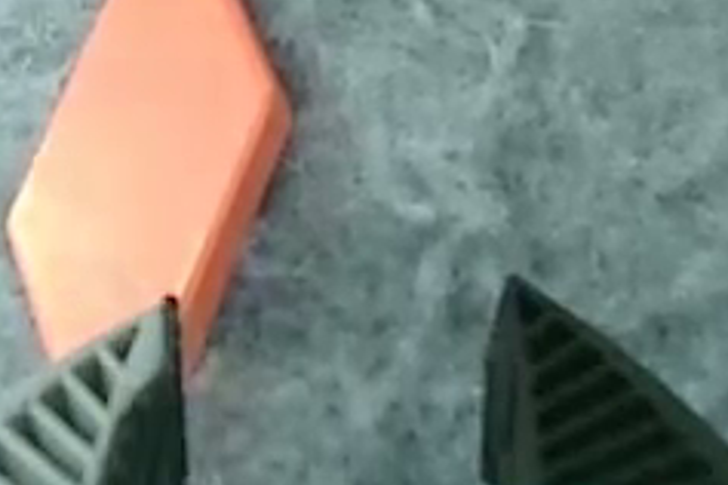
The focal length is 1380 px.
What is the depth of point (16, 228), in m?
0.144
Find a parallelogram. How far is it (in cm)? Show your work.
Pixel: (152, 136)
Edges: (61, 93), (271, 180)
Apparent size = √((271 - 61)² + (180 - 93)²) = 227 px
Actual size ≈ 2.5 cm
Distance from the camera = focal length · actual size / apparent size = 1380 · 2.5 / 227 = 15.2 cm
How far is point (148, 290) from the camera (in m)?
0.138
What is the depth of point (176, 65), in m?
0.145
